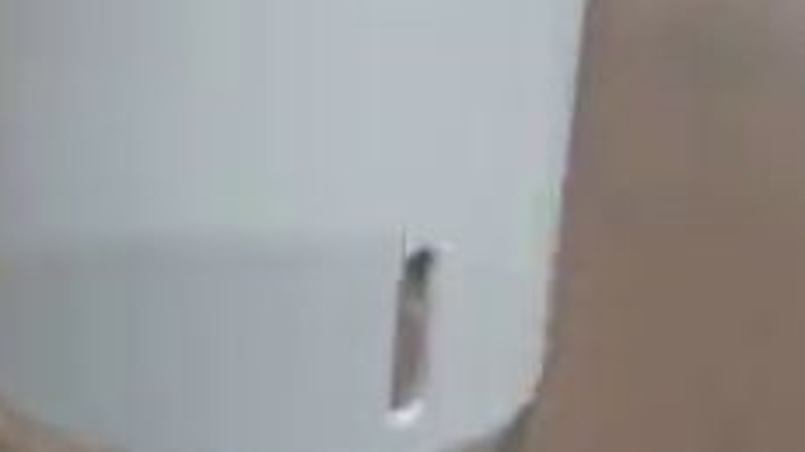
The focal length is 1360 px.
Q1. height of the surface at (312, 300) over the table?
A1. About 8.4 centimeters

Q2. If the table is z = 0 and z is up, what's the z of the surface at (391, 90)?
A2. About 10.3 centimeters

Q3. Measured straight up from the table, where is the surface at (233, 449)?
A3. About 7.0 centimeters

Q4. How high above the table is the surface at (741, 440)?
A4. About 0.0 centimeters

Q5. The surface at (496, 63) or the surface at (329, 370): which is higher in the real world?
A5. The surface at (496, 63)

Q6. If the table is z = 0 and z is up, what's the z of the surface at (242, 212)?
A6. About 9.2 centimeters

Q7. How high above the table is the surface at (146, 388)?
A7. About 7.5 centimeters

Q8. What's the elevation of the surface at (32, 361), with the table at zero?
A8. About 7.4 centimeters

